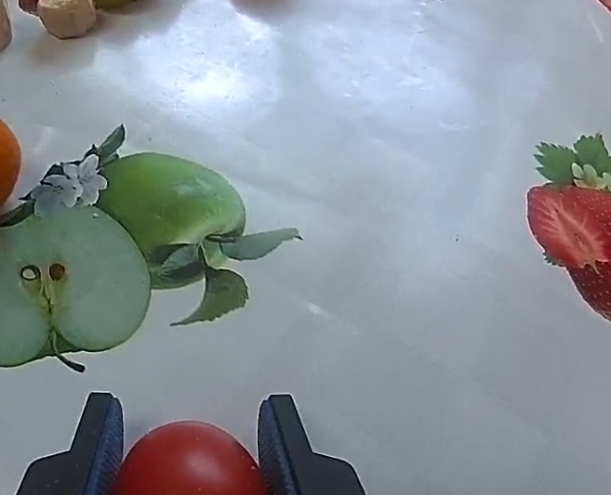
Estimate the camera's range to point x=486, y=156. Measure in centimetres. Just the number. 20.9
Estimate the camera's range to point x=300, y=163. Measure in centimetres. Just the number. 19.0
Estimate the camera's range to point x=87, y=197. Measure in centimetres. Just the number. 16.8
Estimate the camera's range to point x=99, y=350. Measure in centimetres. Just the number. 14.0
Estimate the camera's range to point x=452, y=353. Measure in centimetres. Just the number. 15.7
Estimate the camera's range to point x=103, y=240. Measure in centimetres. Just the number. 16.0
